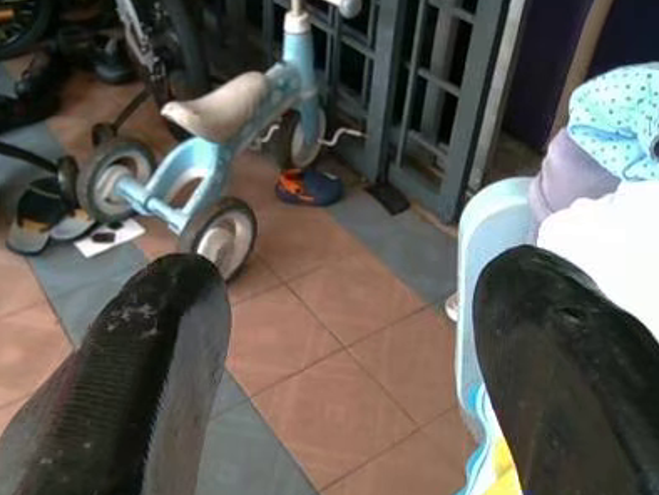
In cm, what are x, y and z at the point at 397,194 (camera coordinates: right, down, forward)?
(12.9, -10.0, 130.7)

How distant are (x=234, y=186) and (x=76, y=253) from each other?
32.8cm

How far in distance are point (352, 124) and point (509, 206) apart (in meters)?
0.987

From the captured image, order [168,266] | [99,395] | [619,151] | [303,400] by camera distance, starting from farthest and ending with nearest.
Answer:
1. [303,400]
2. [619,151]
3. [168,266]
4. [99,395]

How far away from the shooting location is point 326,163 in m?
1.391

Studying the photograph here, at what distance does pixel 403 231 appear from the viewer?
4.173 feet

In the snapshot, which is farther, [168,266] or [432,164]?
[432,164]

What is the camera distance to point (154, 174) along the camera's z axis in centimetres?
124.2

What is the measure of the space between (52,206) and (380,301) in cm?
62.0

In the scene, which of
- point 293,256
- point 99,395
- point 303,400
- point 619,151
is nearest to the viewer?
point 99,395

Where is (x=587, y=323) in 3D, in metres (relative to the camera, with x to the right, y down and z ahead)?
(0.028, 0.008, 0.074)

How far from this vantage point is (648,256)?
26.8cm

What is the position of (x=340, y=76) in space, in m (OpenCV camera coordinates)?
(0.021, -0.338, 1.342)

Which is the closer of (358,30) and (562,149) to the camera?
(562,149)

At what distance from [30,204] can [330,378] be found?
0.642 metres

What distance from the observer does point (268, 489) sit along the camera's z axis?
2.973ft

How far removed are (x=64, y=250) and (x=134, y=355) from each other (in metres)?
1.214

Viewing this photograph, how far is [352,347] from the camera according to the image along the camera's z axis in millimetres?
1074

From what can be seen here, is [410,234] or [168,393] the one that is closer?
[168,393]

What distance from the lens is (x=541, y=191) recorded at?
0.368 meters

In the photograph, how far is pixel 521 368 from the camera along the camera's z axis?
0.287 ft

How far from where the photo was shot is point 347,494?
908 mm

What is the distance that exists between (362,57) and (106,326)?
50.30 inches
